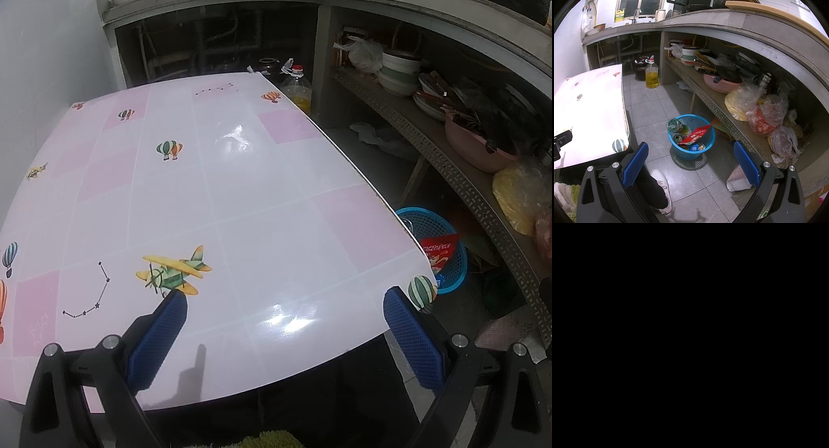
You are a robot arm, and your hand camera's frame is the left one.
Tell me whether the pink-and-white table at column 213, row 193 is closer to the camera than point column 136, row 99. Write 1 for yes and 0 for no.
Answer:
1
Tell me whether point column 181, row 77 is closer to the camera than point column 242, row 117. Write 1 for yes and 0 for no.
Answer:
0
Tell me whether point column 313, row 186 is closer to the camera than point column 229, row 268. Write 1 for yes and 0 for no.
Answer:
0
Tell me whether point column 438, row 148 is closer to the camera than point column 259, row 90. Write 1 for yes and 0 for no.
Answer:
0
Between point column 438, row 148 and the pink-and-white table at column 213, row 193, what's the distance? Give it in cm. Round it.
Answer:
60 cm
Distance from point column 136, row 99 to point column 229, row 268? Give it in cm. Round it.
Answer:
49 cm
